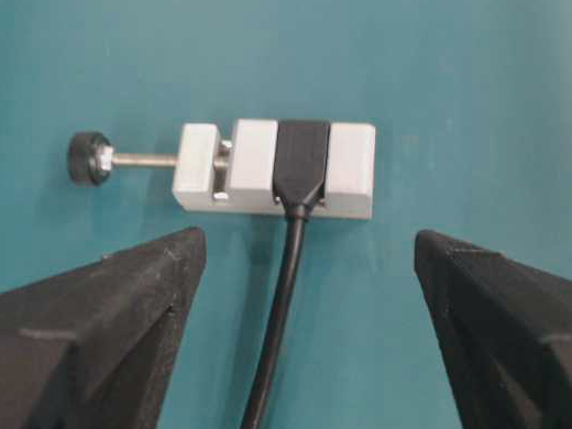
The camera is separated from the spot at pixel (428,124) by 10.2 inches.
From the viewpoint of this photo, the spot at pixel (501,150) is 9.9 inches away.
The scene depth at the spot at pixel (131,143) is 10.6 inches.
From the spot at pixel (212,176) to the spot at pixel (337,149) it is 1.8 inches.
